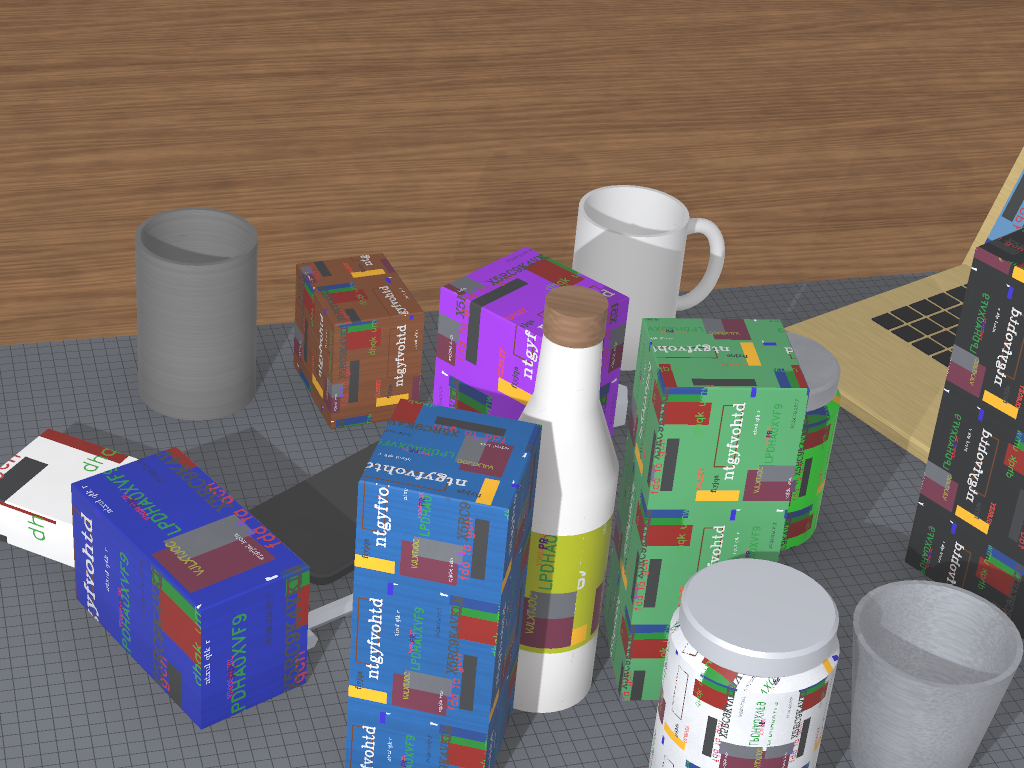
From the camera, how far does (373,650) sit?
97.7cm

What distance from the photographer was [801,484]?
1.18 m

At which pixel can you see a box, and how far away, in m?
(439, 587), 0.949 m

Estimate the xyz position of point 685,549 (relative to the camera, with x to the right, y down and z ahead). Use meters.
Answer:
(0.087, 0.083, 1.037)

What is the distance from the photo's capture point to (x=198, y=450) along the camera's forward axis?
1251 millimetres

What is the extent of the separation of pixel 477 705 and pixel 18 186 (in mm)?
2289

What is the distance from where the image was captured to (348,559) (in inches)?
45.62

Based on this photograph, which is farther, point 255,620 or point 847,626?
point 847,626

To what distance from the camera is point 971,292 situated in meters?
1.11

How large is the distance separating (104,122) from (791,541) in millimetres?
2318

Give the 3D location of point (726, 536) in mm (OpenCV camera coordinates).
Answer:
(108, 76, 1035)

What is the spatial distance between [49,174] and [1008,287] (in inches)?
90.04

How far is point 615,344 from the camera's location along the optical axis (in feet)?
3.57

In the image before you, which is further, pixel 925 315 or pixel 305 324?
pixel 925 315

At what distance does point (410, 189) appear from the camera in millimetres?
3197

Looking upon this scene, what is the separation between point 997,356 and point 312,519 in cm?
39.5

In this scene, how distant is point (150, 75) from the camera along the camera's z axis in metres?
3.47

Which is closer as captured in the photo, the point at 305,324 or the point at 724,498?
the point at 724,498
